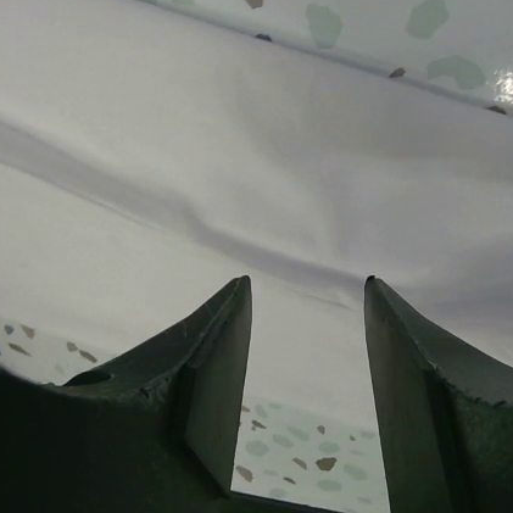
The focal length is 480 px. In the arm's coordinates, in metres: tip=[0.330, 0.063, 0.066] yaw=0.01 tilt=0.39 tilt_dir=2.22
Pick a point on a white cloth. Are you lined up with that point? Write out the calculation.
White cloth: at (121, 154)
Where the gripper would land: (343, 191)
Error right in the image ≈ -0.104 m
Error up in the image ≈ 0.006 m
Image right, in the arm's axes = (cos(yaw), sin(yaw)) = (cos(0.01), sin(0.01)) = (1.000, 0.010)
Image up, in the arm's axes = (-sin(yaw), cos(yaw)) = (-0.010, 1.000)
Move = error right * image right + error up * image up = -0.104 * (1.000, 0.010) + 0.006 * (-0.010, 1.000) = (-0.104, 0.005) m
Goal = tip + move = (0.330, 0.063) + (-0.104, 0.005) = (0.226, 0.068) m
Length of the move = sqrt((-0.104)^2 + 0.005^2) = 0.104 m
Lined up (within 0.02 m)? 0.104 >= 0.02, so no
